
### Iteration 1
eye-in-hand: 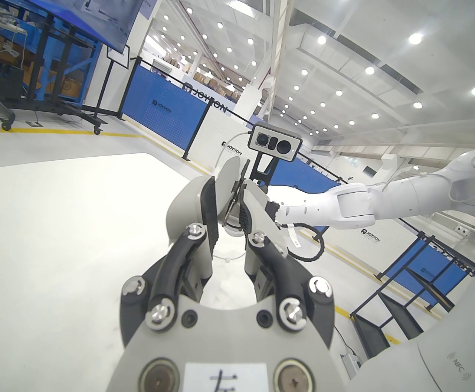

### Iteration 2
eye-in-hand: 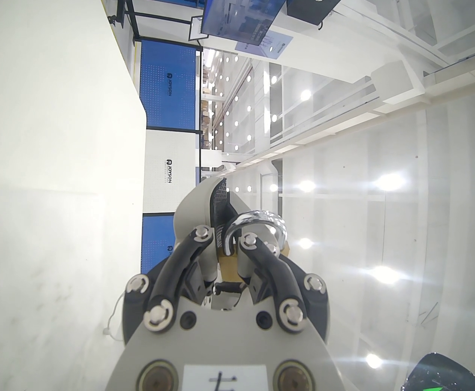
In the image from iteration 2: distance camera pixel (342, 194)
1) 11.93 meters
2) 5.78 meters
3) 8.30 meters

2

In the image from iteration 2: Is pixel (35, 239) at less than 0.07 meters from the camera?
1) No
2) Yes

1

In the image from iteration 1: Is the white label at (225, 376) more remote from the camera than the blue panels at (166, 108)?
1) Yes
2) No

2

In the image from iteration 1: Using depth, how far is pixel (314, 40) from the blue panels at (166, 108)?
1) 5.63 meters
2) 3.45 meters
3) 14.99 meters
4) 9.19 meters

2

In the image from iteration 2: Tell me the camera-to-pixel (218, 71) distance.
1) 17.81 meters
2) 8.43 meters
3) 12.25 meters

2

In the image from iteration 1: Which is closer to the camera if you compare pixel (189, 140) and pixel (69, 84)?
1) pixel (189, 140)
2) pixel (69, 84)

2

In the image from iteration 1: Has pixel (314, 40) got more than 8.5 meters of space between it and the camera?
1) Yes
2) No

2

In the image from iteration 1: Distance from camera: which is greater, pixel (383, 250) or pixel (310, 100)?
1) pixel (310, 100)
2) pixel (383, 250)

1

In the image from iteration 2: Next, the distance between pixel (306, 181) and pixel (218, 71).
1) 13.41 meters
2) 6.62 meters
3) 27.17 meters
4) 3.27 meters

2

